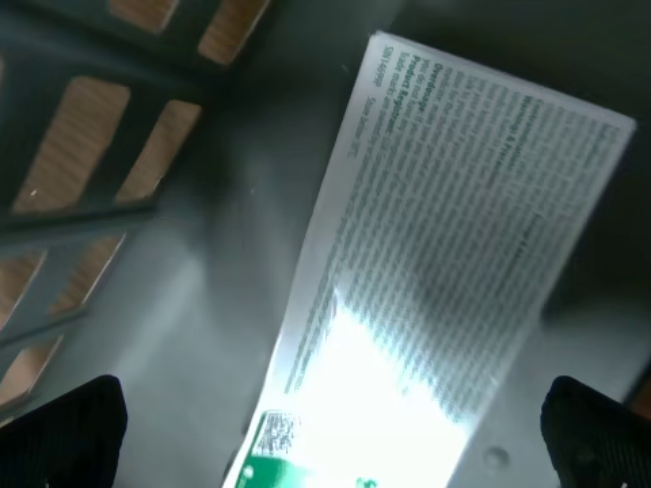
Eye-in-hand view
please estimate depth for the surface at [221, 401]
137 mm
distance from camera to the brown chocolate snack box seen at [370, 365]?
not visible
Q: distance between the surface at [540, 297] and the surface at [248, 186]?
81 mm
